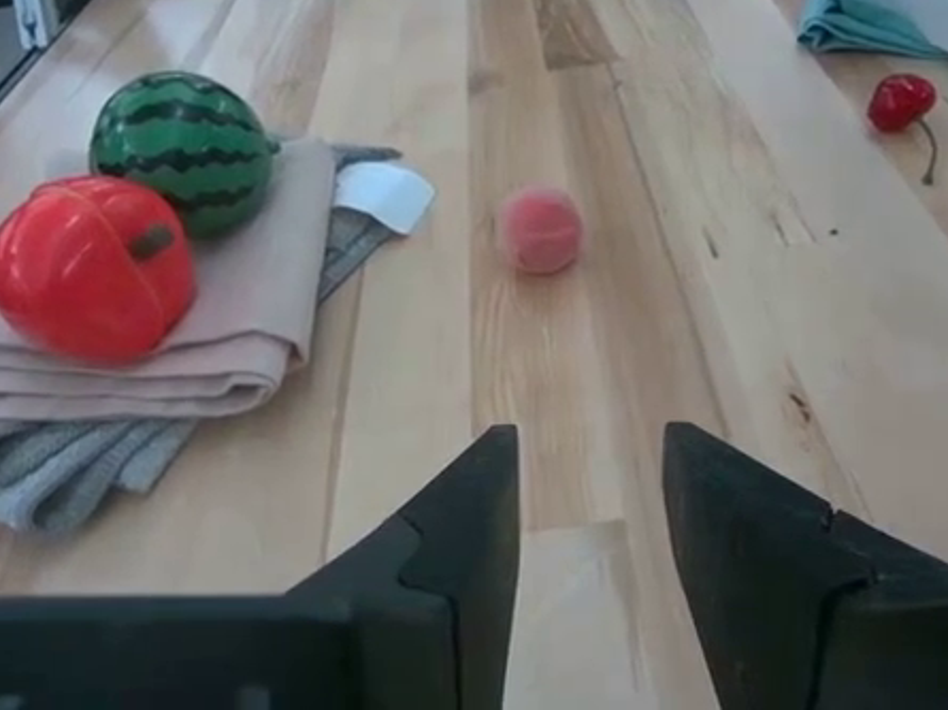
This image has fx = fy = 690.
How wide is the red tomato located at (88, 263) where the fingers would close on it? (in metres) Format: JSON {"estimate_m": 0.058}
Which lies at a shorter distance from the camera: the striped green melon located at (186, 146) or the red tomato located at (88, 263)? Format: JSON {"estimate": "red tomato"}
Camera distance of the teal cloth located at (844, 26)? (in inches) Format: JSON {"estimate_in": 13.1}
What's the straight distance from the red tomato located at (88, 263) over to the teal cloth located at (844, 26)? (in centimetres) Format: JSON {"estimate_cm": 33.7}
